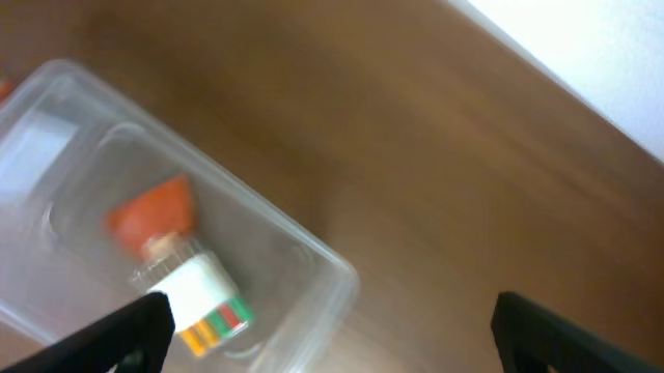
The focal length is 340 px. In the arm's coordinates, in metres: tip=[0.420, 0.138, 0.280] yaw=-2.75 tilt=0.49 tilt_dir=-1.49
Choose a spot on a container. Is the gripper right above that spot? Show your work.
Container: at (88, 151)
Where the gripper would land: (289, 225)
Error right in the picture: about -0.215 m
Error up in the picture: about 0.081 m
Picture right, in the arm's axes = (cos(yaw), sin(yaw)) = (cos(-2.75), sin(-2.75)) = (-0.924, -0.382)
Picture up, in the arm's axes = (-sin(yaw), cos(yaw)) = (0.382, -0.924)
Move = error right * picture right + error up * picture up = -0.215 * (-0.924, -0.382) + 0.081 * (0.382, -0.924) = (0.230, 0.007) m
Goal = tip + move = (0.420, 0.138) + (0.230, 0.007) = (0.650, 0.145) m
Length of the move = sqrt(0.230^2 + 0.007^2) = 0.230 m
Lined up (within 0.02 m)? 0.230 >= 0.02, so no
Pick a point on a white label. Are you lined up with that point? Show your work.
White label: at (197, 286)
Where the gripper would land: (289, 225)
Error right in the picture: about -0.089 m
Error up in the picture: about -0.054 m
Picture right, in the arm's axes = (cos(yaw), sin(yaw)) = (cos(-2.75), sin(-2.75)) = (-0.924, -0.382)
Picture up, in the arm's axes = (-sin(yaw), cos(yaw)) = (0.382, -0.924)
Move = error right * picture right + error up * picture up = -0.089 * (-0.924, -0.382) + (-0.054) * (0.382, -0.924) = (0.062, 0.084) m
Goal = tip + move = (0.420, 0.138) + (0.062, 0.084) = (0.482, 0.222) m
Length of the move = sqrt(0.062^2 + 0.084^2) = 0.104 m
Lined up (within 0.02 m)? 0.104 >= 0.02, so no
